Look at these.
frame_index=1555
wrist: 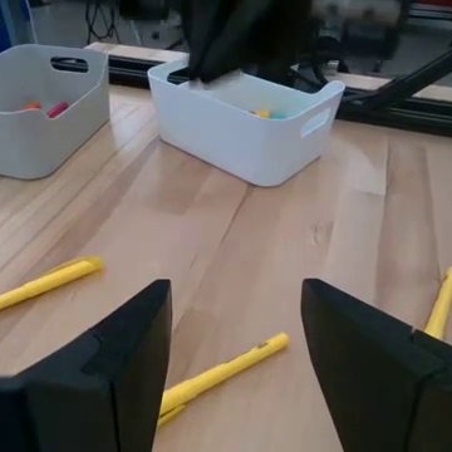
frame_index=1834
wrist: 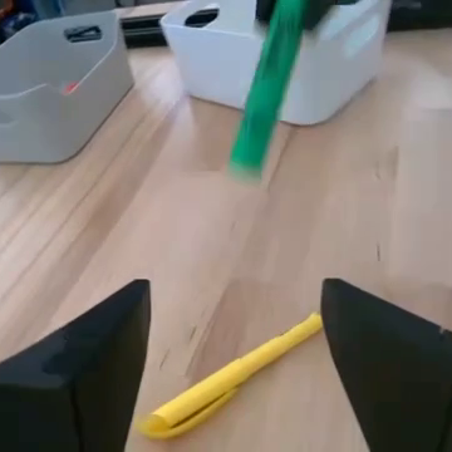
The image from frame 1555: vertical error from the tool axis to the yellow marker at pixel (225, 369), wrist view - 0.119 metres down
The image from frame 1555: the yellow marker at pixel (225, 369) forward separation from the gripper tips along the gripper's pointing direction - 0.119 metres
